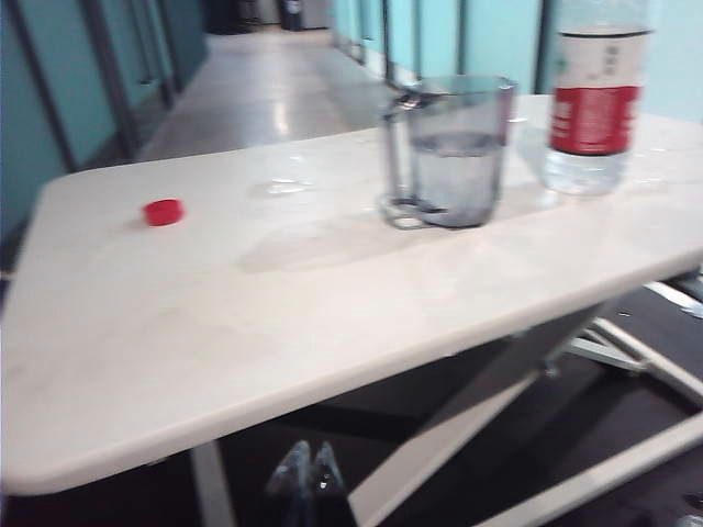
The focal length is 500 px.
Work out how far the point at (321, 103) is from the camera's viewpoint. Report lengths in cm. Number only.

429.6

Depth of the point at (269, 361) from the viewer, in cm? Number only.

26.6

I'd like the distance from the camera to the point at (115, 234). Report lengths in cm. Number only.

42.2

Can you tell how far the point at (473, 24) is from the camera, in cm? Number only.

289.0

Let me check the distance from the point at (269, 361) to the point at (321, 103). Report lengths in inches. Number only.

168.9

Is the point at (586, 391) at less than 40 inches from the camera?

yep

